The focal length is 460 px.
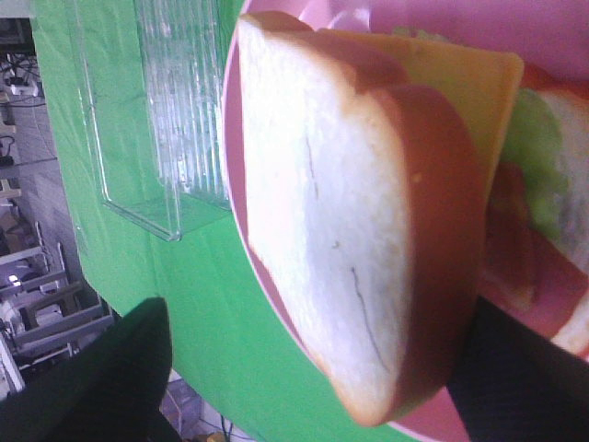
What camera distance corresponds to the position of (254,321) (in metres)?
0.35

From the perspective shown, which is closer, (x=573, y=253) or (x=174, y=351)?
(x=573, y=253)

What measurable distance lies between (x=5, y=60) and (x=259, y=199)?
9.759 ft

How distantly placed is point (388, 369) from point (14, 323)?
3.77 metres

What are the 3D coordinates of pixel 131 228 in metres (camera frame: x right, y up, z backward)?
(-0.170, -0.025, -0.482)

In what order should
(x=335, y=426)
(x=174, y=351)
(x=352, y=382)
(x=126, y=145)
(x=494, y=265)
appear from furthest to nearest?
(x=174, y=351), (x=126, y=145), (x=335, y=426), (x=494, y=265), (x=352, y=382)

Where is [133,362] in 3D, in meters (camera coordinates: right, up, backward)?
(-0.033, -0.032, -0.095)

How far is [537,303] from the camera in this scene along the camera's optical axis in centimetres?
13.9

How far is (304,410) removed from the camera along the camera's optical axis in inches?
12.89

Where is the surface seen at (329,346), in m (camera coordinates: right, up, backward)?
(0.009, -0.038, -0.122)

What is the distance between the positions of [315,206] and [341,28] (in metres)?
0.12

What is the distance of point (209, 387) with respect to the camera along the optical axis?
0.43 m

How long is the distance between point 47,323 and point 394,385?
3490 mm

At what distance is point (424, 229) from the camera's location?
3.46 inches

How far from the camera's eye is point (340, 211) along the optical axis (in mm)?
111

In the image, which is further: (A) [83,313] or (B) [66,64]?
(A) [83,313]

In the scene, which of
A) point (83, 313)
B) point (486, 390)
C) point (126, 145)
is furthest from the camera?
point (83, 313)

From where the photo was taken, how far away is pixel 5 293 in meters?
3.30

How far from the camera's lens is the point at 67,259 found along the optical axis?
3246 millimetres

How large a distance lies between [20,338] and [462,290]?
10.973 ft

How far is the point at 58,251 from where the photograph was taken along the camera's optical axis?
3.40 meters

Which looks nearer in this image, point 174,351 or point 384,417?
point 384,417

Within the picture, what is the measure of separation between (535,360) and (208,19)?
0.27 metres
